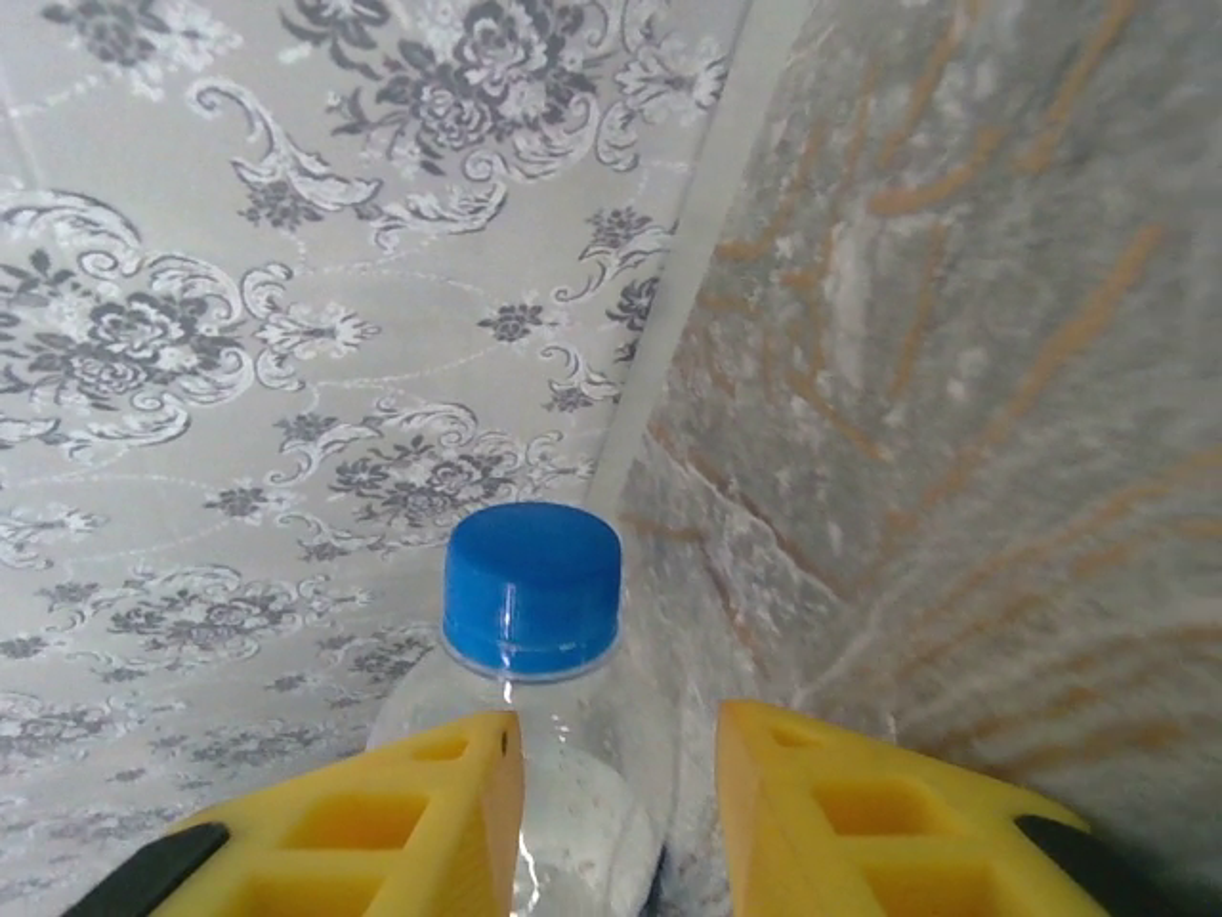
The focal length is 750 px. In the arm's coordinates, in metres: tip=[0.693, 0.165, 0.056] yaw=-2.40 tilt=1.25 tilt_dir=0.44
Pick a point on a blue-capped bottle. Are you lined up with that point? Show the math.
Blue-capped bottle: pixel (531, 591)
Spot straight below the gripper: (805, 704)
Gap right in the image ≈ -0.011 m
Gap up in the image ≈ 0.017 m
Image right, in the arm's axes = (cos(yaw), sin(yaw)) = (cos(-2.40), sin(-2.40)) = (-0.737, -0.675)
Image up, in the arm's axes = (-sin(yaw), cos(yaw)) = (0.675, -0.737)
Move = gap right × image right + gap up × image up = -0.011 × (-0.737, -0.675) + 0.017 × (0.675, -0.737) = (0.020, -0.005) m
Target = tip + move = (0.693, 0.165) + (0.020, -0.005) = (0.713, 0.160) m
Distance to move = √(0.020² + (-0.005)²) = 0.021 m
Lined up (within 0.02 m)? 0.021 ≥ 0.02, so no
